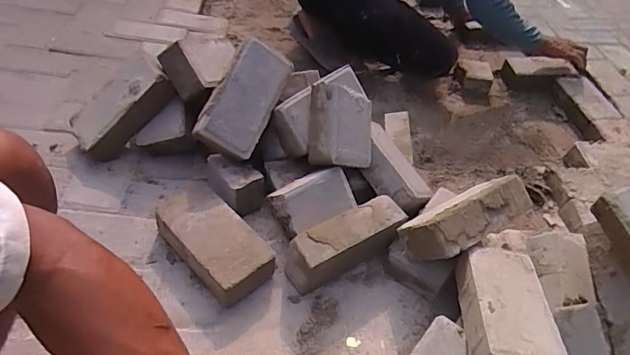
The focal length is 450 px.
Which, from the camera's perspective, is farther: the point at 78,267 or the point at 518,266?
the point at 518,266

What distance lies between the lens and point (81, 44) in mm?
1179

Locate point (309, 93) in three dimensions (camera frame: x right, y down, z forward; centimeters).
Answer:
(-1.1, -15.8, 85.3)

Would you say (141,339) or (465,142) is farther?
(465,142)

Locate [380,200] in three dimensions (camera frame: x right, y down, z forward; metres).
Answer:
(0.114, 0.041, 0.791)

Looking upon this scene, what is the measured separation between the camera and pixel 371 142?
860 millimetres

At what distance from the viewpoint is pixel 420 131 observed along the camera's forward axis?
3.963ft

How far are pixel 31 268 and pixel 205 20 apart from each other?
3.861 ft

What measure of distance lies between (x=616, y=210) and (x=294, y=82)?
23.06 inches

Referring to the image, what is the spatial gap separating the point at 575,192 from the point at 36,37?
1335 mm

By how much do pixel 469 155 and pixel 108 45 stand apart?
98.2cm

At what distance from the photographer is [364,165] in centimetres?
83.4

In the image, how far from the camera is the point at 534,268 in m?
0.708

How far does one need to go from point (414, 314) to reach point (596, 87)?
3.203 feet

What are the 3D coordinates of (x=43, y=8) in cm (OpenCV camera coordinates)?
(-72.3, -44.9, 120.4)

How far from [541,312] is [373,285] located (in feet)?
0.896

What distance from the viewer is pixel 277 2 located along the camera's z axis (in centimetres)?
160.3

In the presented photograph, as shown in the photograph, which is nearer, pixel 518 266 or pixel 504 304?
pixel 504 304

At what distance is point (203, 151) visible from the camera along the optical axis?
943mm

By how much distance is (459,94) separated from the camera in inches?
52.76

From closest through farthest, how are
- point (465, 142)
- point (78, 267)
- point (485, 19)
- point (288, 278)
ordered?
point (78, 267) → point (288, 278) → point (465, 142) → point (485, 19)

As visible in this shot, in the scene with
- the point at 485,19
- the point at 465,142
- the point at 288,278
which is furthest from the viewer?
the point at 485,19

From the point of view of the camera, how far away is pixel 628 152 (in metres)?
1.133
